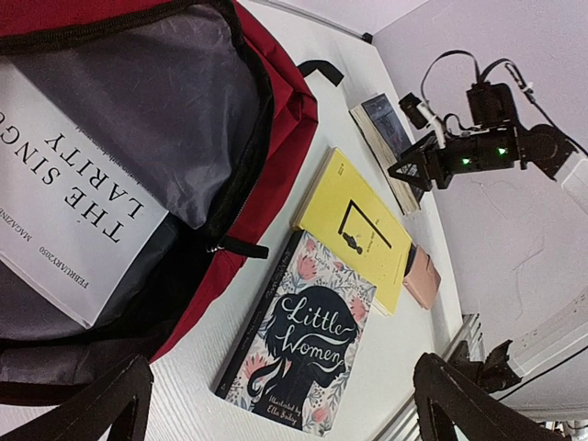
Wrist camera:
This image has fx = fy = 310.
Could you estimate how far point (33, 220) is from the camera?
I'd say 12.8 centimetres.
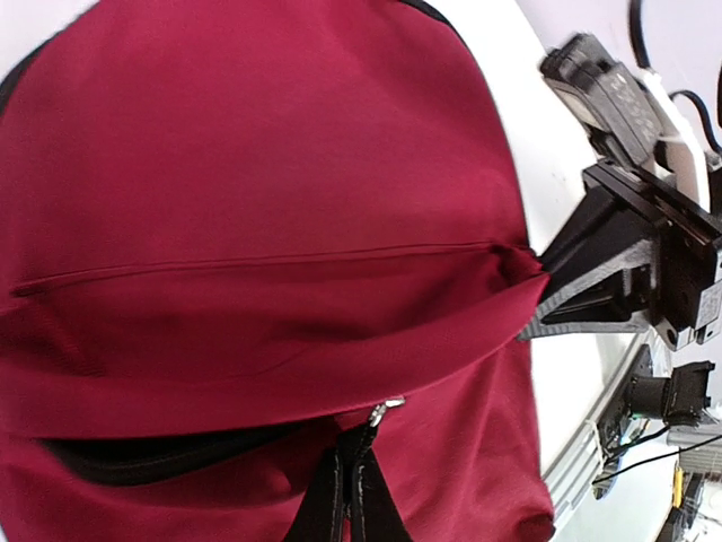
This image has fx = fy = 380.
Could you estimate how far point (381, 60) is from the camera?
I'd say 19.4 centimetres.
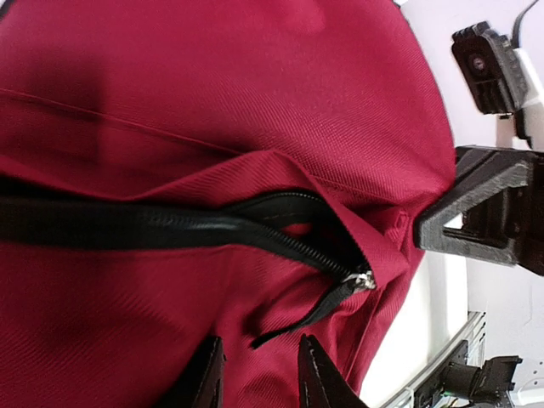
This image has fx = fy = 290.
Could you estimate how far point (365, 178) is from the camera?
I'd say 12.0 centimetres.
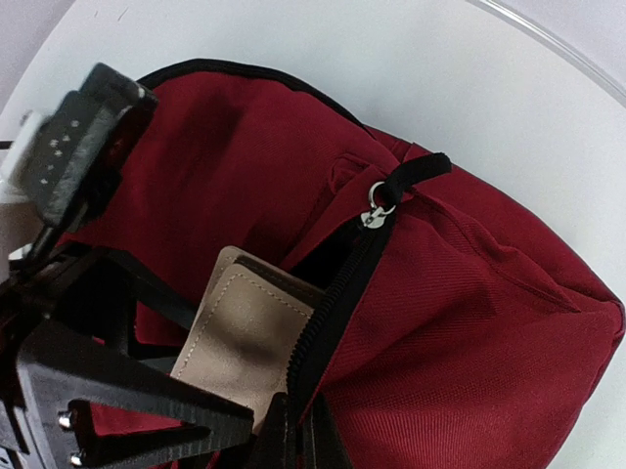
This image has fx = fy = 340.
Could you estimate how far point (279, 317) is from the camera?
I'd say 12.6 centimetres.
